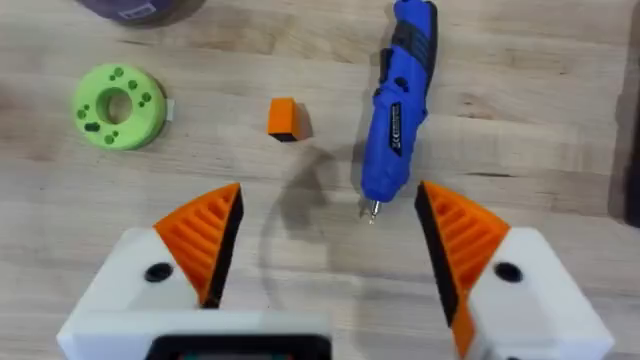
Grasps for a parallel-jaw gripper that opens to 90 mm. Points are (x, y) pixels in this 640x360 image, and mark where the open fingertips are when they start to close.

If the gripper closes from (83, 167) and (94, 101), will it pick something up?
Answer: No

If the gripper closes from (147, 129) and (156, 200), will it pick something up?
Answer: No

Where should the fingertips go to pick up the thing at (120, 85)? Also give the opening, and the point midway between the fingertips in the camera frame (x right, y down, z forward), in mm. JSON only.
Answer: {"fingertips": [[124, 106], [138, 60]], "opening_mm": 52, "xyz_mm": [-204, -97, 386]}

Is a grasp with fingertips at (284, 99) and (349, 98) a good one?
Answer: No

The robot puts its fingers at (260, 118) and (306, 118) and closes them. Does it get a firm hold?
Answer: Yes

